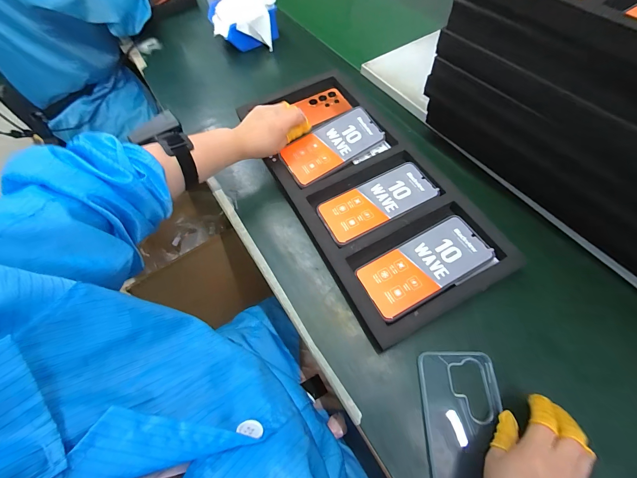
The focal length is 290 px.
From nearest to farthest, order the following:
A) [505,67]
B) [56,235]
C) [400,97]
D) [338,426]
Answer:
[56,235] < [505,67] < [338,426] < [400,97]

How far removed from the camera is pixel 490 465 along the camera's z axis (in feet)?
0.865

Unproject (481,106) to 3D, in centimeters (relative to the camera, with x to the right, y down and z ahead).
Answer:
(21.6, -17.6, 38.6)

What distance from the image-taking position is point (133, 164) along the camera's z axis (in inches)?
12.94

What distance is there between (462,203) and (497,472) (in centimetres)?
30.4

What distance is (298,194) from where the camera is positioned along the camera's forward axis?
445 mm

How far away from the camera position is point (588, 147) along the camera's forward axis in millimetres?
310

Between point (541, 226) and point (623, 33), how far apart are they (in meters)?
0.235

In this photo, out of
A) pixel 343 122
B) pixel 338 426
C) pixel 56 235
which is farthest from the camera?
pixel 343 122

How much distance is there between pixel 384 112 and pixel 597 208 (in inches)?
13.89

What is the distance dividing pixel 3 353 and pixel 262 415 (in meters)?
0.170

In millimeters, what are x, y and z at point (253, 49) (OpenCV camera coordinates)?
(-153, -444, 682)

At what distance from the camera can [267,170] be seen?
0.495 meters

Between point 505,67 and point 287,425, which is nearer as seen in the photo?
point 287,425

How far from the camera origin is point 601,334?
347 mm

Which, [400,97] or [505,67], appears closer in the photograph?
[505,67]

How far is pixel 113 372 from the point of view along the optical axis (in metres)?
0.207

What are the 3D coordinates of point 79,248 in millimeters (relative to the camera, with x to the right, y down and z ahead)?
(-206, 9, 250)

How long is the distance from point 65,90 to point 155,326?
88.0 cm

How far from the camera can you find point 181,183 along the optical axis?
40.2cm

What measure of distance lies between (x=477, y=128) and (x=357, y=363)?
360 mm

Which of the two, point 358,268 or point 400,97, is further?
point 400,97

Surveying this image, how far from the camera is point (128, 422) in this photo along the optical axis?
173mm
